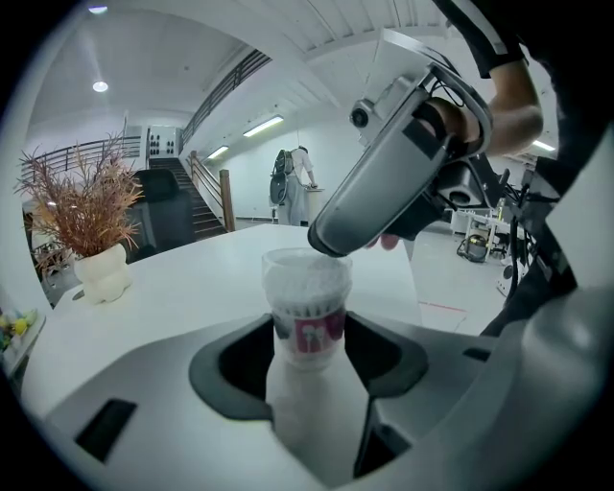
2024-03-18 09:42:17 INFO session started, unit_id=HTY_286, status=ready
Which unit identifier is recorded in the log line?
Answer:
The recorded unit identifier is HTY_286.
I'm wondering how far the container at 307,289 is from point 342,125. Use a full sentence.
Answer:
The actual distance between point 342,125 and the container at 307,289 is close to 3.09 m.
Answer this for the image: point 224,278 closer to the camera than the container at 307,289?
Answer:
no
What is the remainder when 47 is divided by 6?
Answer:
The remainder is 5
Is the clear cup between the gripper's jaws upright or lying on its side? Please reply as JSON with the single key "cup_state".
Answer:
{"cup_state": "upright"}
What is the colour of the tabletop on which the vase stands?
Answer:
White
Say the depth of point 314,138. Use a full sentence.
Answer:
Point 314,138 appears at a camera distance of 2.48 m.
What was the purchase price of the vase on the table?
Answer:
The photo does not show what the vase cost, so I cannot tell.
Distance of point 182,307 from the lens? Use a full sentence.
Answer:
The photo places point 182,307 at a depth of 0.15 m.
